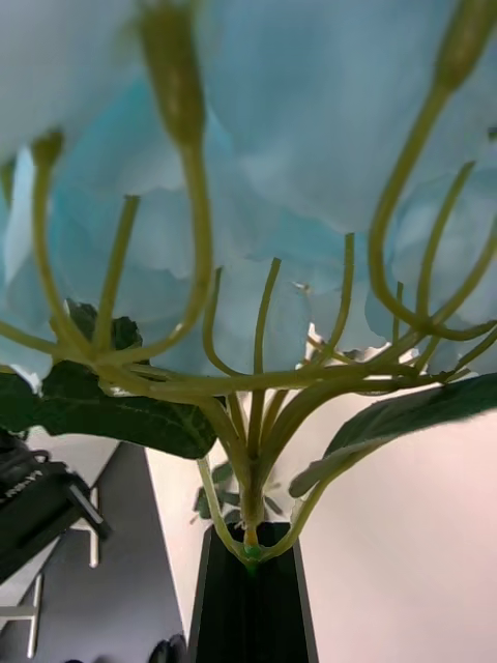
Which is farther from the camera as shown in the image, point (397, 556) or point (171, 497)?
point (171, 497)

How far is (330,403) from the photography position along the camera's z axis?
1.618ft

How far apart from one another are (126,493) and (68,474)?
100.20 inches

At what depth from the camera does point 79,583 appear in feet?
8.96

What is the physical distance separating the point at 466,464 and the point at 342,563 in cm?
16.0

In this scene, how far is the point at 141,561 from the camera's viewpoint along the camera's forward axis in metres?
2.20

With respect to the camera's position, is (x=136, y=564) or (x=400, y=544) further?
(x=136, y=564)

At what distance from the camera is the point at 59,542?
333.3 cm

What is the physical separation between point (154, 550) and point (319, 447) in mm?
2027

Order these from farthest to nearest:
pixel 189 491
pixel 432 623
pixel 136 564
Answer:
1. pixel 136 564
2. pixel 189 491
3. pixel 432 623

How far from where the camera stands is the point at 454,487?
345 mm

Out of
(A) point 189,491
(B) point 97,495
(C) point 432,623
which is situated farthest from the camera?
(B) point 97,495

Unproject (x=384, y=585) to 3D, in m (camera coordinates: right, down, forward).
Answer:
(0.127, 0.227, 0.362)

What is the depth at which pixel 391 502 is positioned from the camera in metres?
0.38

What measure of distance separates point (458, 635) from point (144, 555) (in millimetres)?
2243

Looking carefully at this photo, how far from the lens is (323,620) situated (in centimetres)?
39.8

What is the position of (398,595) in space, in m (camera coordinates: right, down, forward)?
(0.134, 0.228, 0.349)

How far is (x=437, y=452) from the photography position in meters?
0.37

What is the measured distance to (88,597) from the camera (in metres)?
2.56

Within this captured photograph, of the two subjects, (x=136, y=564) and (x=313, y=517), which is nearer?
(x=313, y=517)

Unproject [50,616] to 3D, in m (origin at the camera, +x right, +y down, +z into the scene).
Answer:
(-1.408, 2.073, 2.936)

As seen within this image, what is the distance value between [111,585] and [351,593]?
250.5 centimetres

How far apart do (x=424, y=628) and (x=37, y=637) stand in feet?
12.24
